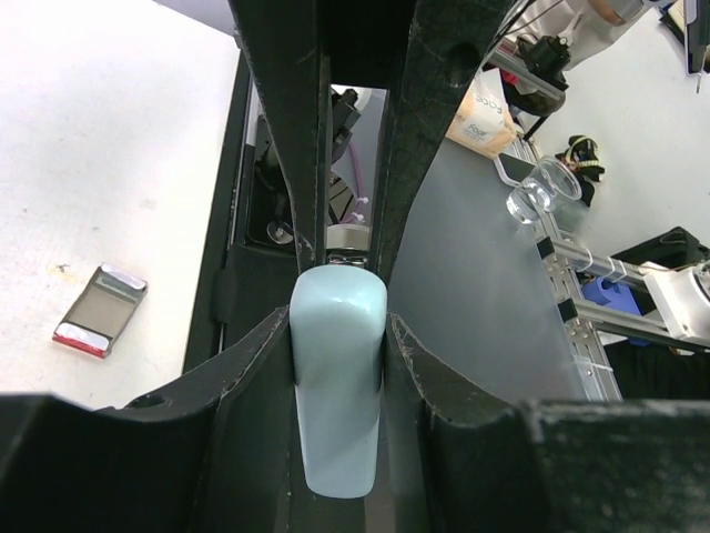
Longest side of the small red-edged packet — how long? 71 millimeters.
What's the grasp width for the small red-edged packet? 40 millimeters.
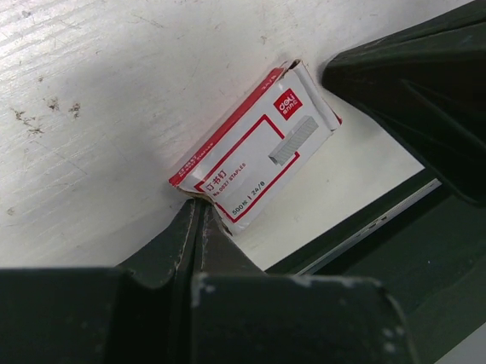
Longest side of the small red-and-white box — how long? 65 millimeters.
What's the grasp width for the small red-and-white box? 39 millimeters.
